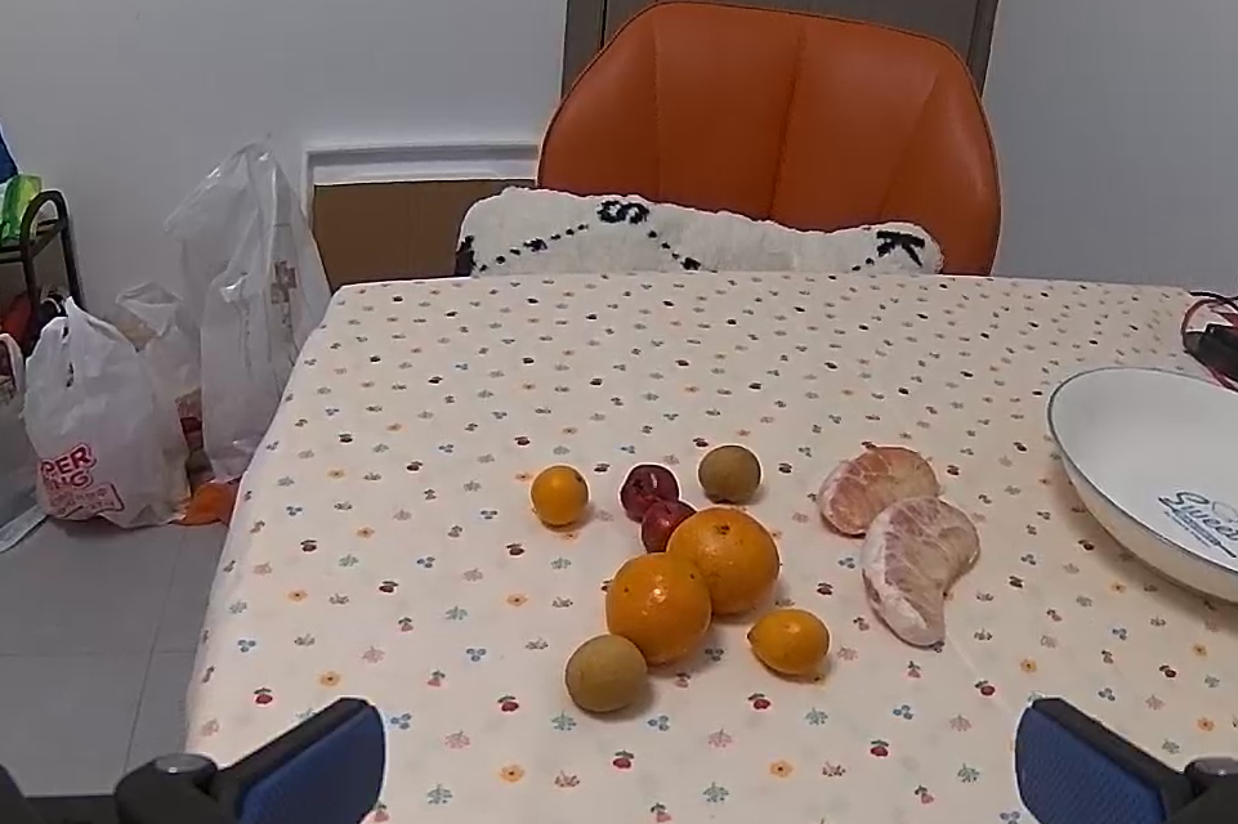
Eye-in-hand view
is the small orange at column 655, row 604 narrow enough for a gripper opening of 72 millimeters? True or false? -> True.
Toward the small orange at column 655, row 604: does the white plate at column 1214, row 487 go closer to the camera or farther from the camera? -> Closer.
Toward which side of the frame must the white plate at column 1214, row 487 be moved to get to the small orange at column 655, row 604? Say left or right. -> Left.
